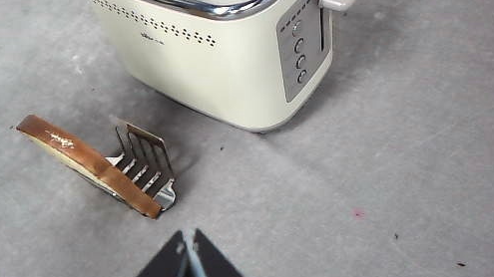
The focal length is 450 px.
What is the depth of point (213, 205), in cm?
46.6
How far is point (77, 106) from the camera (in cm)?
60.1
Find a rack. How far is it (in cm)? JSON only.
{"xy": [143, 167], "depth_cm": 51.4}
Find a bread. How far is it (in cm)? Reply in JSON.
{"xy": [86, 163], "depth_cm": 37.3}
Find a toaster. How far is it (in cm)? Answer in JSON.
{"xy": [211, 48], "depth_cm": 39.6}
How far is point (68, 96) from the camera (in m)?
0.617
